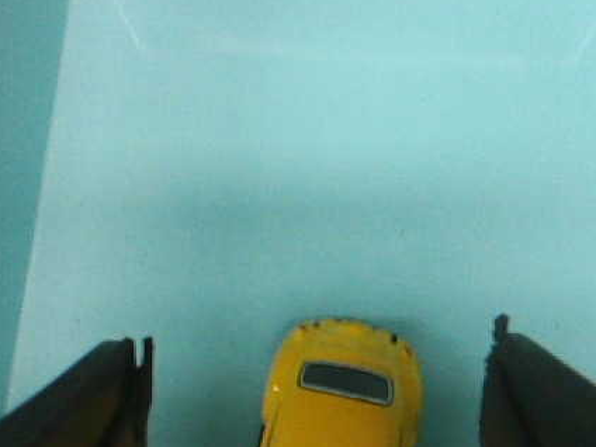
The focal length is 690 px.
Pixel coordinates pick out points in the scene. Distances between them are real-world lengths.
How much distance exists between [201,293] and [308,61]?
94 mm

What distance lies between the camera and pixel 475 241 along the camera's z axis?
236mm

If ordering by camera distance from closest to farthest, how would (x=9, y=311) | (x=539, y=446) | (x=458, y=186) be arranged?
(x=539, y=446) → (x=9, y=311) → (x=458, y=186)

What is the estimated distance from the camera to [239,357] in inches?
8.97

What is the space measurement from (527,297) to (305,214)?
3.14 inches

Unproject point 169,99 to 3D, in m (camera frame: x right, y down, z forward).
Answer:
(-0.047, -0.046, 0.255)

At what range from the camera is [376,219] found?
9.43 inches

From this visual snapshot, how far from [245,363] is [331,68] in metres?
0.112

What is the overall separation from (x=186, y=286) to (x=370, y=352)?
7.1 centimetres

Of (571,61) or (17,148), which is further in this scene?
(571,61)

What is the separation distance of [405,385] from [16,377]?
0.403 feet

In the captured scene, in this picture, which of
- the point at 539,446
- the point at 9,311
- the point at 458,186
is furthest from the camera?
the point at 458,186

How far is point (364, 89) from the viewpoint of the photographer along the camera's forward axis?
9.96 inches

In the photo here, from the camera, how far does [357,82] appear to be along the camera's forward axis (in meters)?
0.254

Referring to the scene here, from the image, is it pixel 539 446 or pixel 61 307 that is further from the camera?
pixel 61 307

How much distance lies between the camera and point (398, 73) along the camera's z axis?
254 mm

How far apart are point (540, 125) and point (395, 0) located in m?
0.072

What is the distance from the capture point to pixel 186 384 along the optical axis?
8.91 inches

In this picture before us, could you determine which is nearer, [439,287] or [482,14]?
[439,287]

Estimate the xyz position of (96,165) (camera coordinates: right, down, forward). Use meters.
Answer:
(-0.073, -0.021, 0.250)

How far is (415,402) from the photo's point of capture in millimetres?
197

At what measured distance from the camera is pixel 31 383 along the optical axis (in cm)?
22.7

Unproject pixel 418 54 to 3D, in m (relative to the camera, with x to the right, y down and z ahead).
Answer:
(0.045, -0.063, 0.255)
